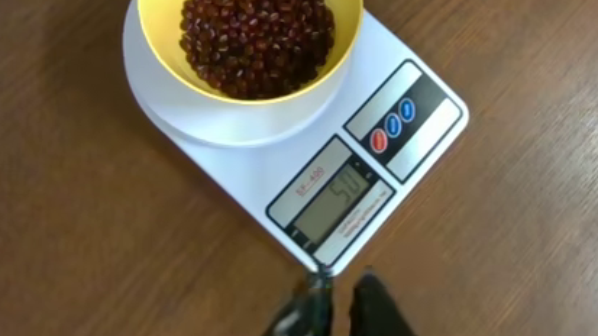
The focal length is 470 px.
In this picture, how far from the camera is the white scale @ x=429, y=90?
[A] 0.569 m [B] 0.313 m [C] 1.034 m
[B]
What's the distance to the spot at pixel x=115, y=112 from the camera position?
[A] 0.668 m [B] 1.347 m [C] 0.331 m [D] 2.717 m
[C]
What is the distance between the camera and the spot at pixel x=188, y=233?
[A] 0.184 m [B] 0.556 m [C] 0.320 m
[C]
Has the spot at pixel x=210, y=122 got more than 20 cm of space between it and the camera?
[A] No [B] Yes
[B]
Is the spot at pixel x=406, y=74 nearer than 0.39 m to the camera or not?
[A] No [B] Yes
[B]
